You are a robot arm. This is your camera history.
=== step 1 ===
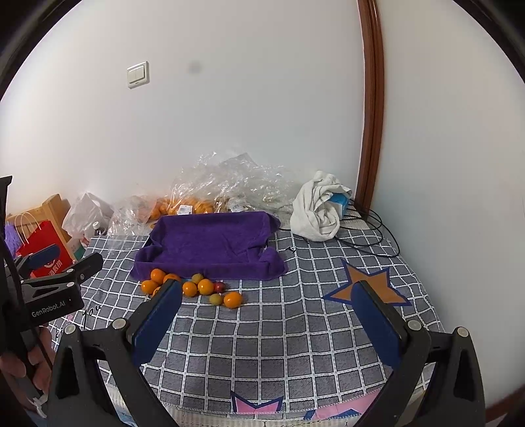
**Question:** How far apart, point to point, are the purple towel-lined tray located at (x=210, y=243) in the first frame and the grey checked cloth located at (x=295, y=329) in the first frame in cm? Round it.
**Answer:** Approx. 31 cm.

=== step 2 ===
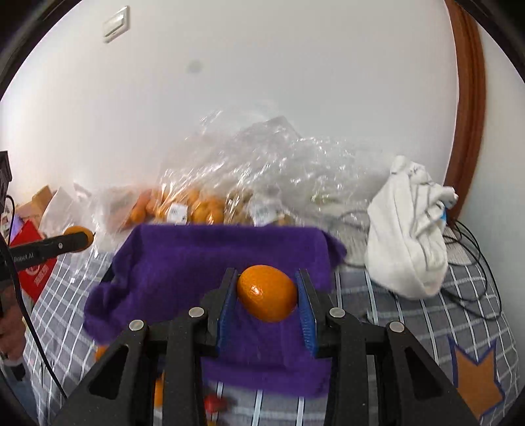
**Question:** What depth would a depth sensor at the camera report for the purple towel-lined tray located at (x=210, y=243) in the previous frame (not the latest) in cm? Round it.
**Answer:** Approx. 52 cm.

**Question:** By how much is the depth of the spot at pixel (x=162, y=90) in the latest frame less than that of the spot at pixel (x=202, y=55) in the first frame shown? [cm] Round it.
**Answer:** 13 cm.

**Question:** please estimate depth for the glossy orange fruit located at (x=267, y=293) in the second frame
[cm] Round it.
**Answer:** Approx. 10 cm.

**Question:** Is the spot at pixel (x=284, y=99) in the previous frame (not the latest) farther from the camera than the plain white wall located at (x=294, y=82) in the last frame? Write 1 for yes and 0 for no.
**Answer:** 1

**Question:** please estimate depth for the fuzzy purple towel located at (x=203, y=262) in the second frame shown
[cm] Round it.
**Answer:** Approx. 30 cm.

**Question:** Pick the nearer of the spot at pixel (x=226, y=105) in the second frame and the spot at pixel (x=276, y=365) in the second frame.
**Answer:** The spot at pixel (x=276, y=365) in the second frame.

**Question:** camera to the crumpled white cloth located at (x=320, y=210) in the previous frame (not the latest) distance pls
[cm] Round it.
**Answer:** Approx. 54 cm.

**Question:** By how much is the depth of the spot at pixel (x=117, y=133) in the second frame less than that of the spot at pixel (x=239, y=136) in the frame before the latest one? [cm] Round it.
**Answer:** 24 cm.

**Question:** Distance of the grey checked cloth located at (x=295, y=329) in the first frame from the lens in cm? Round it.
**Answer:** Approx. 32 cm.

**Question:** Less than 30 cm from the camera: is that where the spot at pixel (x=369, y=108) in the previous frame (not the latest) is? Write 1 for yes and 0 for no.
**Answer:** 0

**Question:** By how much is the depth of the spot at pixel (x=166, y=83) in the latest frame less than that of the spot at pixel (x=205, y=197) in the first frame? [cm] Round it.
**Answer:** 35 cm.

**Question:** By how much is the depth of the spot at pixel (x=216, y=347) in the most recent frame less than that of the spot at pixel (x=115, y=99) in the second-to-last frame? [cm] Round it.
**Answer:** 42 cm.

